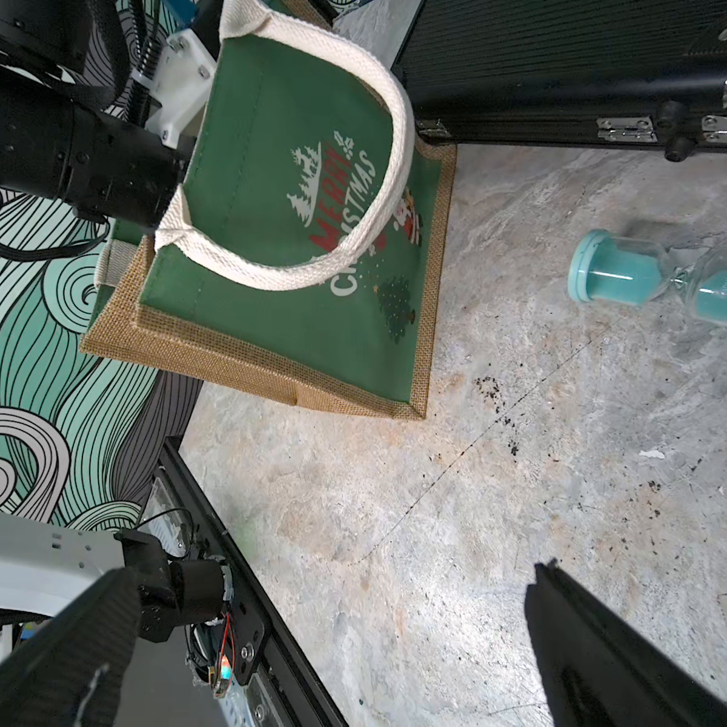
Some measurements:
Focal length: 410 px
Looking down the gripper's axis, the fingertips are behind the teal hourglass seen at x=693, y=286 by sixteen centimetres.
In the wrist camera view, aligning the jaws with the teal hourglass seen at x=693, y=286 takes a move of twenty-one centimetres right and two centimetres up.
